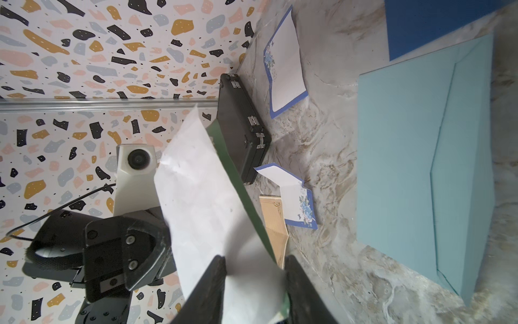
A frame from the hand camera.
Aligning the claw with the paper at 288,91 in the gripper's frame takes 2.6 inches to the right and 1.6 inches up.
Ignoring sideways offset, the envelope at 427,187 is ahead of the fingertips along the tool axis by 3.9 inches.
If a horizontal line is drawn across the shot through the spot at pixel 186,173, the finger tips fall below it.
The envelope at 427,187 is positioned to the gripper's right.
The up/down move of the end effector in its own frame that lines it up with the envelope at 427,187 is 0.8 inches down.
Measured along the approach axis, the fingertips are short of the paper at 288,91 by 13.1 inches.
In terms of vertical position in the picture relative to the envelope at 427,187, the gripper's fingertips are further down.
